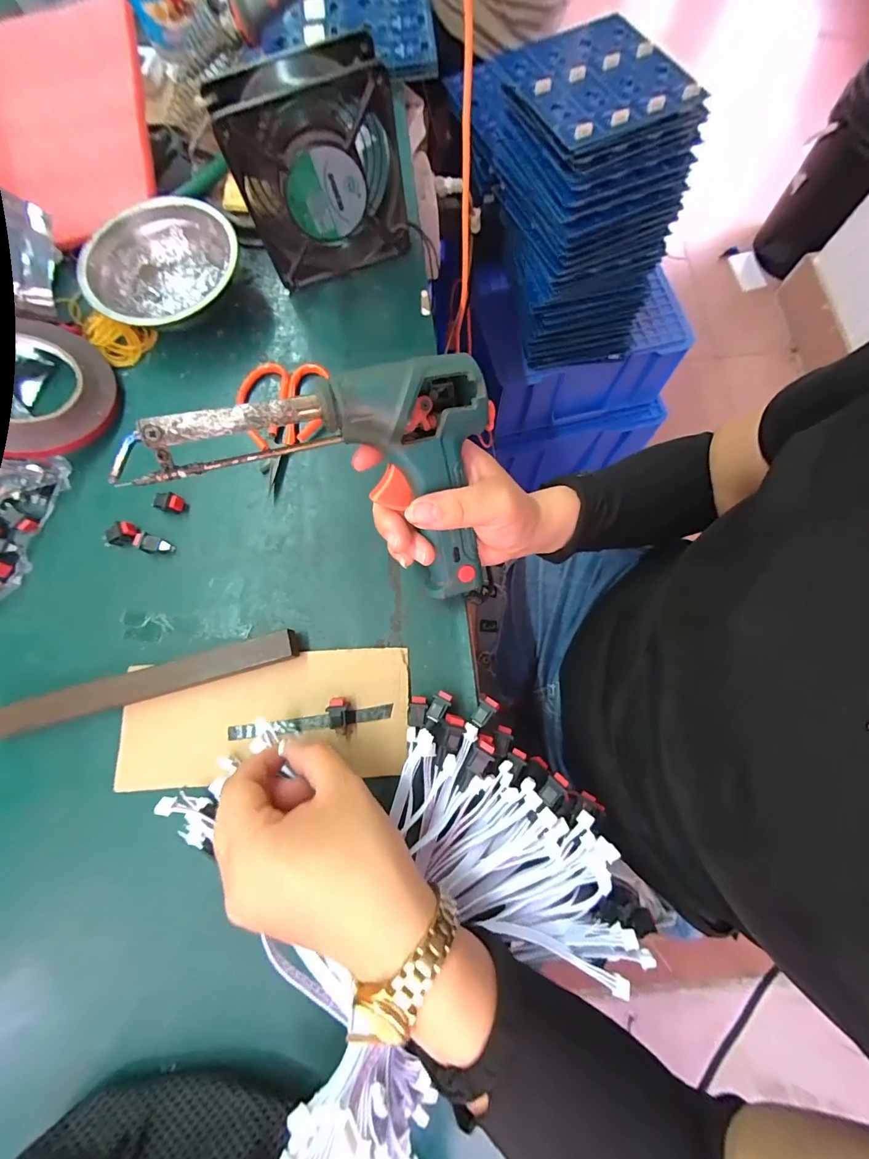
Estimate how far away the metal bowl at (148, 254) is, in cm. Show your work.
Edge pixels: (77, 262), (237, 262)
Actual size ~ 13.8 cm
Apparent size = 237 - 77 = 160 px
Focal length ~ 420 px
Distance from the camera = focal length * actual size / apparent size = 420 * 13.8 / 160 = 36.2 cm
